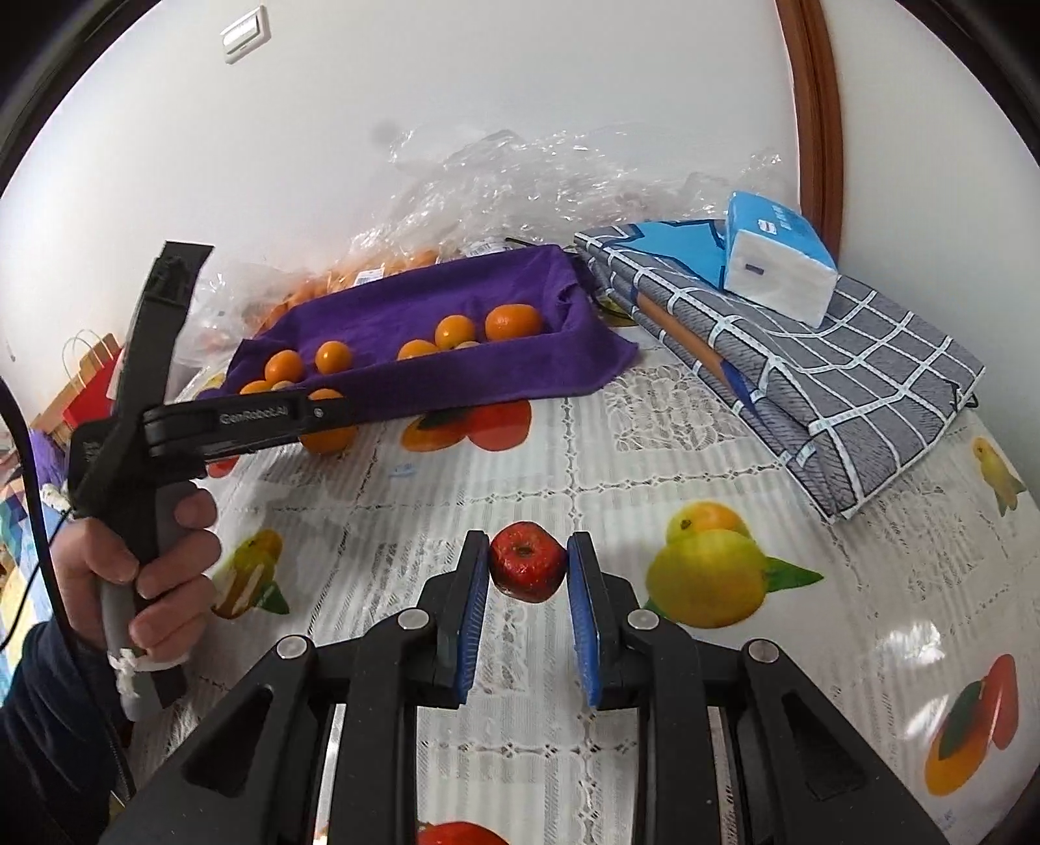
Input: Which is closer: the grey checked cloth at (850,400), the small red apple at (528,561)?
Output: the small red apple
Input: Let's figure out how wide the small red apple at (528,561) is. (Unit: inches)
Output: about 0.9 in
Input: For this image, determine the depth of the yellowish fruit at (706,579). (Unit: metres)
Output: about 0.147 m
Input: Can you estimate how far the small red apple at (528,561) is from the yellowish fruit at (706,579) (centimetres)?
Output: about 8.8 cm
